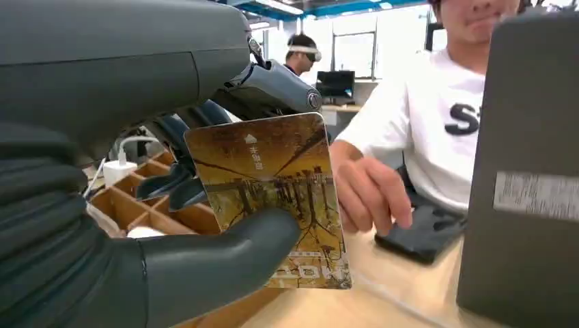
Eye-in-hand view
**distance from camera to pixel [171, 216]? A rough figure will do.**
Close to 30 centimeters.

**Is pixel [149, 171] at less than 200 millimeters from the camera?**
No.

